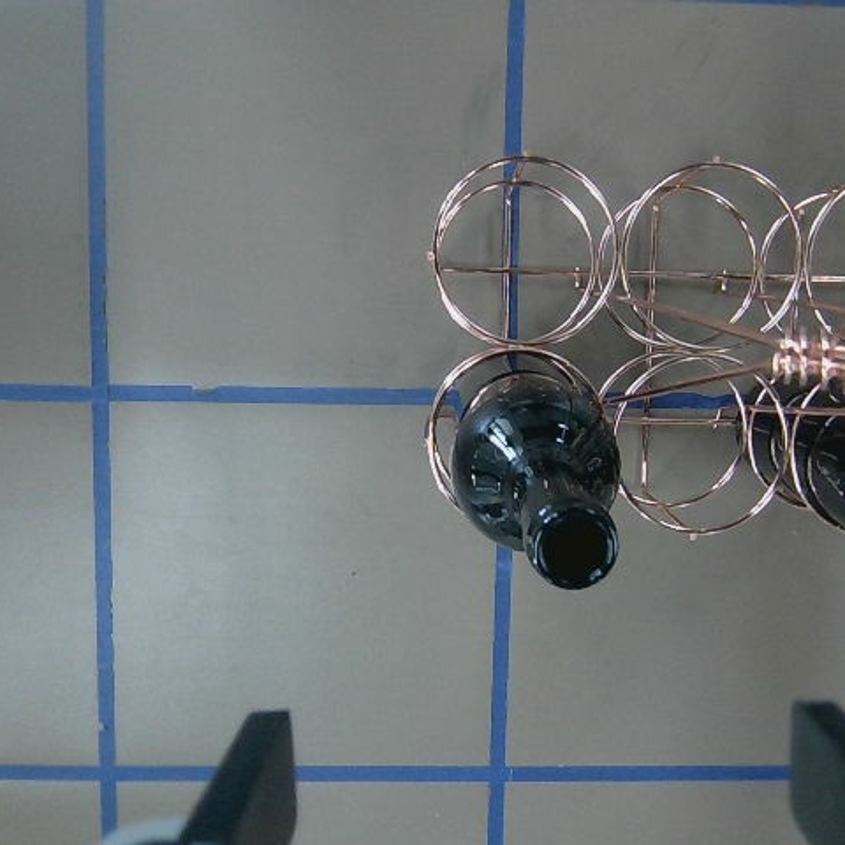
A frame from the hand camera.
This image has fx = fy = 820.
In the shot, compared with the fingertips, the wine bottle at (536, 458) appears higher.
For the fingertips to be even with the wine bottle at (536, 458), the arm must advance 16.1 centimeters.
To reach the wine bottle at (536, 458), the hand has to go right.
